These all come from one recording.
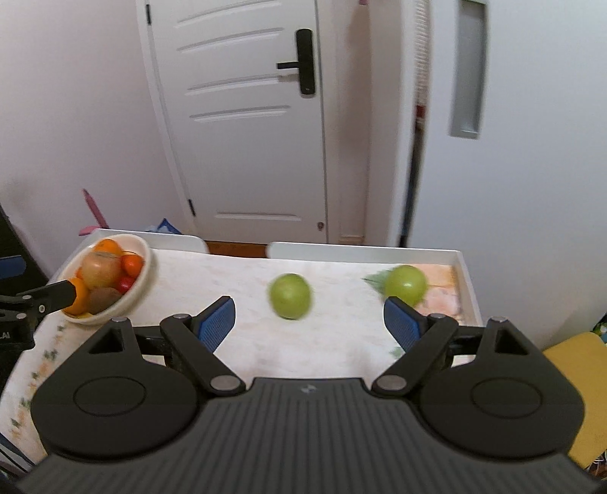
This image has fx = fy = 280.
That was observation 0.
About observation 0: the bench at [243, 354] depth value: 31 cm.
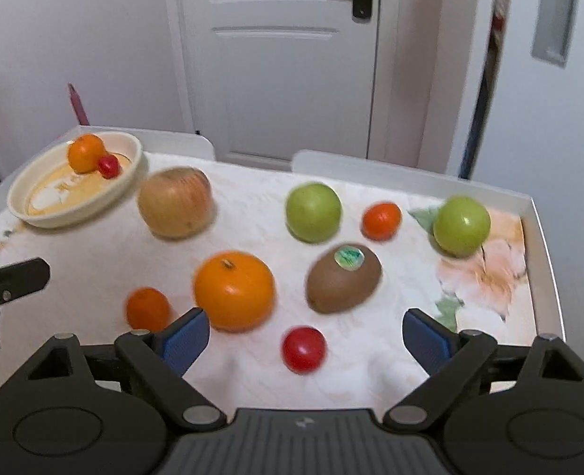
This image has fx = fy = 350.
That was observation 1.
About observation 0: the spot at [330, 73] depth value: 99 cm.
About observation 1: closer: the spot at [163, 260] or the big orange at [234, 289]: The big orange at [234, 289].
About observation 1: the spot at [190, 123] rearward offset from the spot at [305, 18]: 45 cm.
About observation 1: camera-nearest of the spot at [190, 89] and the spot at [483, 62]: The spot at [483, 62].
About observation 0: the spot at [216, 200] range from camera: 148 cm.
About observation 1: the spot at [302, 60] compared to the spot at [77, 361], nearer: The spot at [77, 361].
